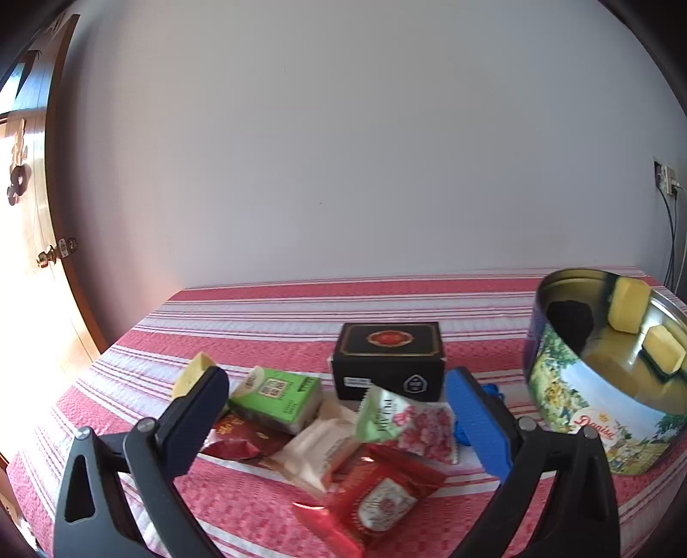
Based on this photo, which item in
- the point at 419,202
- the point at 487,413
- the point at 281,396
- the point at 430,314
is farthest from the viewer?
the point at 419,202

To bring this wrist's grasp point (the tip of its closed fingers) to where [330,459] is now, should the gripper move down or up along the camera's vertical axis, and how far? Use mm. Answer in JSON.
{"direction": "down", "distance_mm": 66}

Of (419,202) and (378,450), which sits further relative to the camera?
(419,202)

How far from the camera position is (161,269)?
506 mm

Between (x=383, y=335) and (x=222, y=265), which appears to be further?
(x=222, y=265)

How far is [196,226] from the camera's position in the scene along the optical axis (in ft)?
1.466

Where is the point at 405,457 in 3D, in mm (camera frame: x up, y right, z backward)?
(-97, 41, -130)

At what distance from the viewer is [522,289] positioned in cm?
33.0

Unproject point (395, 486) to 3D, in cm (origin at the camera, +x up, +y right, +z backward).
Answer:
(-10.4, 3.2, -11.2)

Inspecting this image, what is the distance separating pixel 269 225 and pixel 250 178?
8.8 cm

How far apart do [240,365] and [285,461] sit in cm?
14.4

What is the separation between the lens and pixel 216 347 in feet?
0.981

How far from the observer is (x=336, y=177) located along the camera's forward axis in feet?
1.237

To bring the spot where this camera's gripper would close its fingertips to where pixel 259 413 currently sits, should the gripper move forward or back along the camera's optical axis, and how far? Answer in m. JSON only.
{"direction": "forward", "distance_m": 0.040}

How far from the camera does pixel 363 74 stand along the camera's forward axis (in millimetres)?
291

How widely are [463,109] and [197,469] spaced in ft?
1.746

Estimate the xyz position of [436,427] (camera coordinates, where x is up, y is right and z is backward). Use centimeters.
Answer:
(-9.0, 6.7, -15.2)

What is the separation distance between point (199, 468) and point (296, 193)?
389 millimetres

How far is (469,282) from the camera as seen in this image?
1.228 feet

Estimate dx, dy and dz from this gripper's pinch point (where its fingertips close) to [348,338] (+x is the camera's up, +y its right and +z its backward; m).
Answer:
(0.001, 0.010, -0.075)

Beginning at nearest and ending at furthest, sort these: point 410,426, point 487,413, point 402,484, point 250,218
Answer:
point 487,413 → point 402,484 → point 410,426 → point 250,218

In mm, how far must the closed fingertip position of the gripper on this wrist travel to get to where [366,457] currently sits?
62

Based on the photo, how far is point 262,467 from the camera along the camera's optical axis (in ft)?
0.496

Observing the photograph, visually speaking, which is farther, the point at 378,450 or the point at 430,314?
the point at 430,314

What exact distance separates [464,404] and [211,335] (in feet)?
1.083

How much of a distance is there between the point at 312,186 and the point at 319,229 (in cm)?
7.2

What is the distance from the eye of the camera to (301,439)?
15.5 cm
